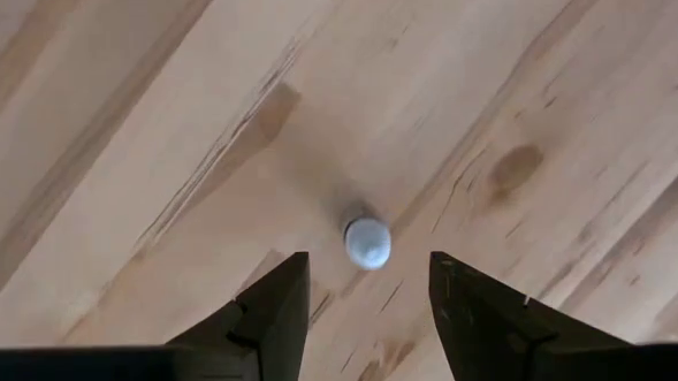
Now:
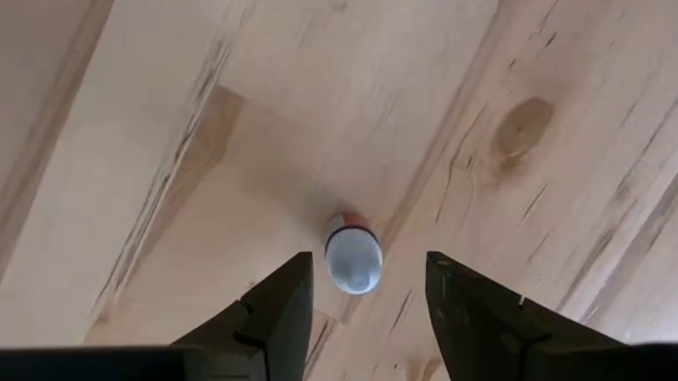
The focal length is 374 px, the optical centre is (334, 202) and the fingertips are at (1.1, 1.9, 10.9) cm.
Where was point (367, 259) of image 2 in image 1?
[381, 243]
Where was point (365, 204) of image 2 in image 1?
[380, 202]
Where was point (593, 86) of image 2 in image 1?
[576, 146]
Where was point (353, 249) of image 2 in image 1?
[371, 233]
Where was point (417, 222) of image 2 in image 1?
[418, 228]
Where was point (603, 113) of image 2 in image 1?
[581, 169]
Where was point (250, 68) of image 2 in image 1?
[311, 73]
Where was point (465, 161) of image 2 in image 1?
[467, 184]
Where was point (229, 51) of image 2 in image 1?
[298, 56]
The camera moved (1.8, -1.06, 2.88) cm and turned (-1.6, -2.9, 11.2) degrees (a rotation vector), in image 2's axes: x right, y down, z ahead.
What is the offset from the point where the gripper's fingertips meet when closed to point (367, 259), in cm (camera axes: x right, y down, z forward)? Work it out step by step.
Match in image 1: (381, 243)
Lens distortion: small
With the camera's turn undone = (381, 243) rotated by (1.6, 2.9, -11.2) degrees = (406, 221)
Shift in x = 406 − 367 = 39 px
Pixels from centre = 406 − 334 = 72 px
Depth = (focal length × move right − pixels from centre × move ahead) ÷ shift = (374 × 1.8 − 72 × 2.88) ÷ 39 = (673.2 − 207.36) ÷ 39 = 465.84 ÷ 39 = 11.9 cm
Right of the camera = (x − centre x) × depth ÷ focal length = (367 − 334) × 11.9 ÷ 374 = 1.1 cm
Down from the camera = (y − centre y) × depth ÷ focal length = (259 − 202) × 11.9 ÷ 374 = 1.8 cm
From the fingertips = (right, down, depth) − fingertips = (1.1, 1.8, 11.9) − (1.1, 1.9, 10.9) = (0.0, -0.1, 1.0) cm
Between the fingers? maybe
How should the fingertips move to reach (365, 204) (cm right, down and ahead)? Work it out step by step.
Match in image 1: (380, 202)
Lens distortion: small
With the camera's turn undone = (380, 202) rotated by (1.6, 2.9, -11.2) degrees = (397, 181)
Shift in x = 397 − 365 = 32 px
Pixels from centre = 397 − 334 = 63 px
Depth = (focal length × move right − pixels from centre × move ahead) ÷ shift = (374 × 1.8 − 63 × 2.88) ÷ 32 = (673.2 − 181.44) ÷ 32 = 491.76 ÷ 32 = 15.4 cm
Right of the camera = (x − centre x) × depth ÷ focal length = (365 − 334) × 15.4 ÷ 374 = 1.3 cm
Down from the camera = (y − centre y) × depth ÷ focal length = (204 − 202) × 15.4 ÷ 374 = 0.1 cm
From the fingertips = (right, down, depth) − fingertips = (1.3, 0.1, 15.4) − (1.1, 1.9, 10.9) = (0.2, -1.8, 4.5) cm
Between the fingers? no
